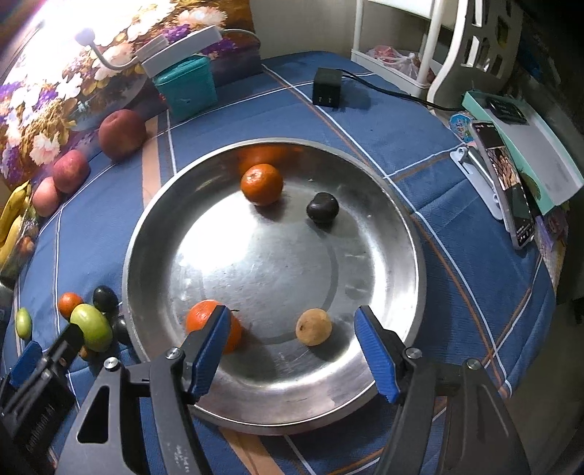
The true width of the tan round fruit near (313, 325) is 2.6 cm.
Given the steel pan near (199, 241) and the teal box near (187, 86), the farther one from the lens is the teal box.
